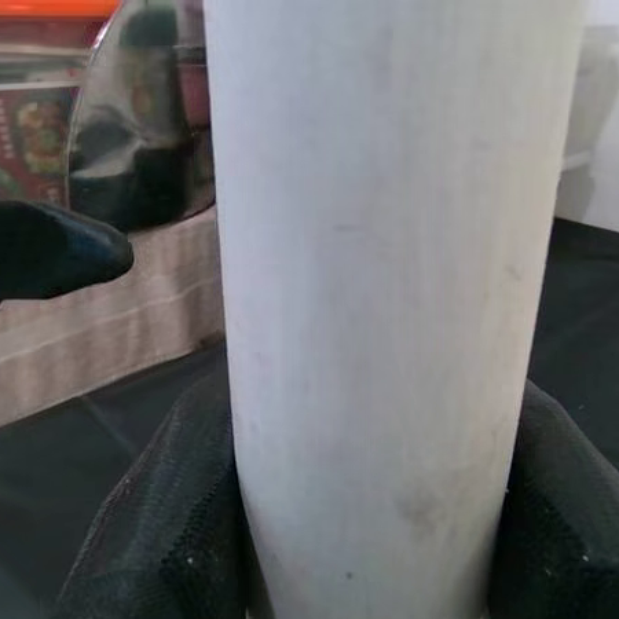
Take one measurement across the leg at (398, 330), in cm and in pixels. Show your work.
True size ≈ 3.3 cm
Edge pixels: (226, 330), (534, 330)
Apparent size = 534 − 226 = 308 px
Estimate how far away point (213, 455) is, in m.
0.066
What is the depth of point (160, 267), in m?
0.751
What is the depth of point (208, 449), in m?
0.067
